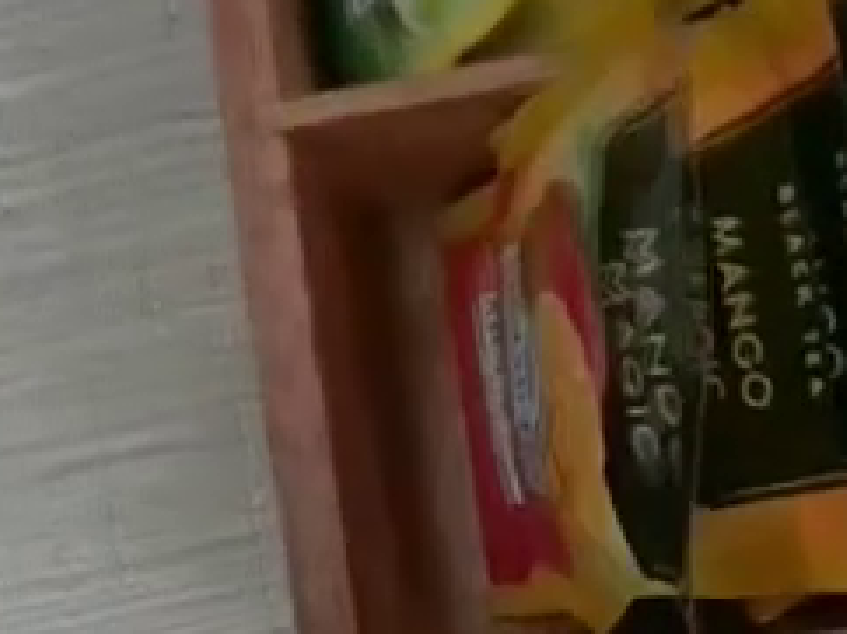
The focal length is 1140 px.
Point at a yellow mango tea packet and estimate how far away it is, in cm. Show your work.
Pixel: (775, 520)
Edge pixels: (775, 71), (778, 596)
Size in the image = √((778 - 775)² + (596 - 71)²) = 525 px
Real size ≈ 5.7 cm
Depth = focal length × real size / size in the image = 1140 × 5.7 / 525 = 12.4 cm
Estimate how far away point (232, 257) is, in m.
0.196
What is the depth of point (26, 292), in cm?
19.8
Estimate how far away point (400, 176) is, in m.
0.159
